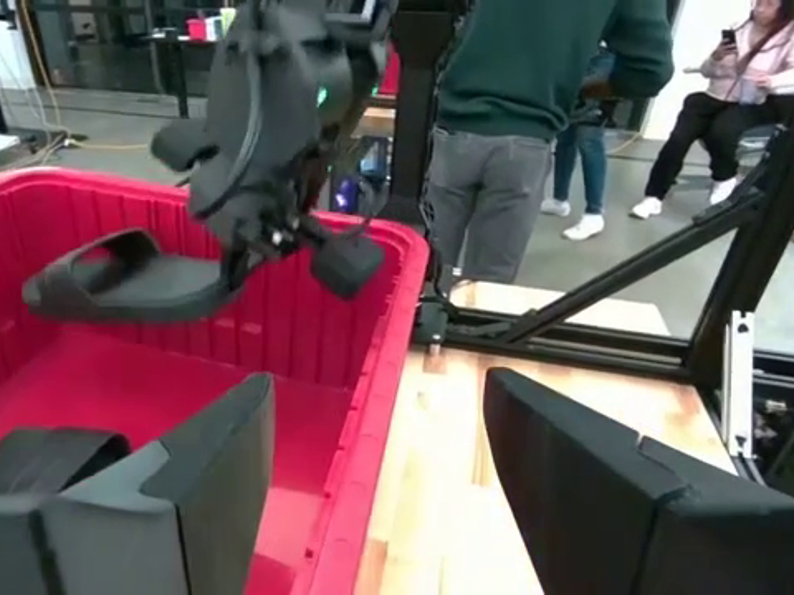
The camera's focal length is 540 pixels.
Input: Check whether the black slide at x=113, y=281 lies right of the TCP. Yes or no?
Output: no
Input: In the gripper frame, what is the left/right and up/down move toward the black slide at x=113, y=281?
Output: 21.0 cm to the left / 9.0 cm down
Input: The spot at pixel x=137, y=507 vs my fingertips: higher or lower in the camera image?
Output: lower
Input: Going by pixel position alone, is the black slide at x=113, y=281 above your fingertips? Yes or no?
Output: yes
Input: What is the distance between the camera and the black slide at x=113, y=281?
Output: 47.6 cm
